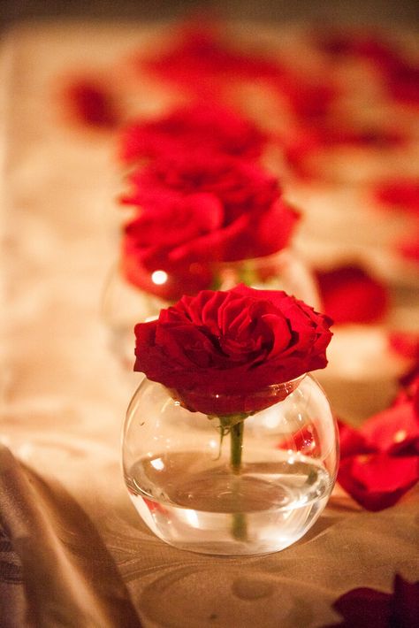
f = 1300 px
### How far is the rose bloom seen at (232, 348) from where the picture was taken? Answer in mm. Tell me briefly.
Looks like 472mm.

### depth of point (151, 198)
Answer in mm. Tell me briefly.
610mm or so.

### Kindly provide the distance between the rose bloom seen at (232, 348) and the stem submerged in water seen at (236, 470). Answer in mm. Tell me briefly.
Around 68mm.

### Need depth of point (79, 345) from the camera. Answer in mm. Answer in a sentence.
The camera is 747mm from point (79, 345).

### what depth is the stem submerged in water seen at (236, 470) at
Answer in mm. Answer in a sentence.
It's about 518mm away.

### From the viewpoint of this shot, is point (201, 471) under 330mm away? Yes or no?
No.

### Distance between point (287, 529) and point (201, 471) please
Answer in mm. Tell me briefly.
approx 42mm

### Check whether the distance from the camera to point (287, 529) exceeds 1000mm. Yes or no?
No.

